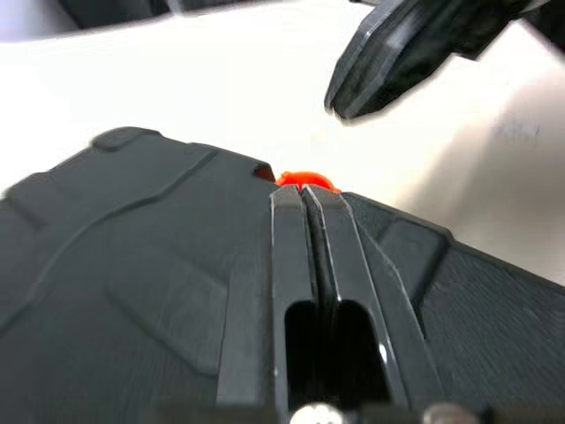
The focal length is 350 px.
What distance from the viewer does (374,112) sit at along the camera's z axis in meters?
0.137

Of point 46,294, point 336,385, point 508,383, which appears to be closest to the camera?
point 336,385

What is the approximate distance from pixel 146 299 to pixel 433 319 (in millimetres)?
92

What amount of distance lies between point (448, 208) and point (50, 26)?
0.962 metres

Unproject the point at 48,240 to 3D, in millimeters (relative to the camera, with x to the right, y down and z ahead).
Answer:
(-94, 12, 137)

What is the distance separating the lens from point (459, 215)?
0.212m

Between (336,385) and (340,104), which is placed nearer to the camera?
(336,385)

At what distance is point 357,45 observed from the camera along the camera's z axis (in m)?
0.128

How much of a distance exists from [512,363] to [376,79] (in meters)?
0.101

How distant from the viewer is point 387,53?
0.123m

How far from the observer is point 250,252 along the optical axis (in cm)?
6.9

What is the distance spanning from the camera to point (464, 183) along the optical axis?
0.766 ft

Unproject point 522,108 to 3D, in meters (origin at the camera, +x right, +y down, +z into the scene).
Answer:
(0.204, -0.087, 0.290)

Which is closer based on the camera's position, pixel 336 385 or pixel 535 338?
pixel 336 385

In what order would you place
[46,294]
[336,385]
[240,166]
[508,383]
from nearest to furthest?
[336,385] → [508,383] → [46,294] → [240,166]

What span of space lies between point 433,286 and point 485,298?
17 mm

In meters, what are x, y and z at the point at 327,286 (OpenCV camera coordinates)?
(0.008, 0.013, 0.061)

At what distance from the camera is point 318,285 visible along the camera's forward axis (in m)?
0.062

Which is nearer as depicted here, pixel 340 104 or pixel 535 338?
pixel 535 338

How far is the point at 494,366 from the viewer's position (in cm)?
9.5

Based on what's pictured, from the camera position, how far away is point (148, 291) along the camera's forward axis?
11.4cm

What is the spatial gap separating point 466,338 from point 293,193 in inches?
2.67

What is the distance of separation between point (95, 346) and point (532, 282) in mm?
143
